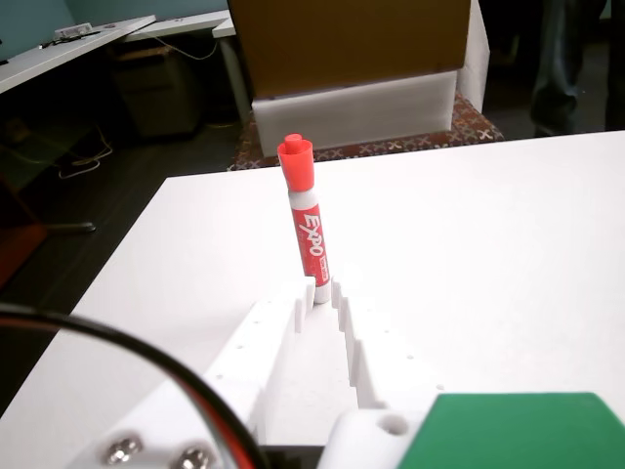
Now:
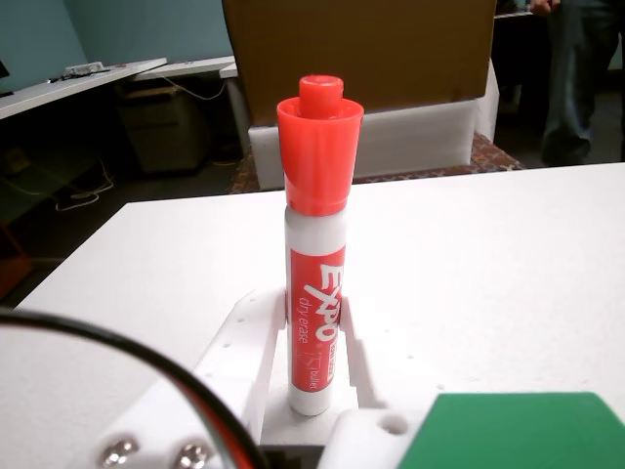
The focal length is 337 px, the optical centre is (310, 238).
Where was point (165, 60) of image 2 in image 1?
[154, 17]
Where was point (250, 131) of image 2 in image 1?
[253, 104]
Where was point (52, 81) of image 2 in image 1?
[43, 46]
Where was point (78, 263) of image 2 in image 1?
[146, 224]
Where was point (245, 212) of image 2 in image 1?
[263, 183]
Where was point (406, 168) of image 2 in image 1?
[394, 135]
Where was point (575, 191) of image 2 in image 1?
[505, 163]
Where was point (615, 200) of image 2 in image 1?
[532, 169]
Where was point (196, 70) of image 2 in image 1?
[188, 29]
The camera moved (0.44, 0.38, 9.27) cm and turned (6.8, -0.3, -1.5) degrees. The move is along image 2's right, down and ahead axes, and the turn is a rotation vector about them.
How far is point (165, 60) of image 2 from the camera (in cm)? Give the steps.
Same point in image 1: (154, 17)
Lens distortion: small
Corrected for the turn = (154, 17) rotated by (-6.8, 0.3, 1.5) degrees = (171, 67)
Shift in y = 67 - 60 = 7 px, too small to triangulate
Depth by eye ≈ 254.9 cm
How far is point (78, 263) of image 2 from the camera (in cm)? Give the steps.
Same point in image 1: (146, 224)
Lens distortion: small
Corrected for the turn = (146, 224) rotated by (-6.8, 0.3, 1.5) degrees = (148, 260)
Shift in x = 148 - 78 = 70 px
Pixels from centre = 148 - 310 = -162 px
Depth = (focal length * move right - pixels from centre * move ahead) / shift = (337 * 0.44 - (-162) * 9.27) / 70 = (148.28 - (-1501.74)) / 70 = 1650.02 / 70 = 23.6 cm
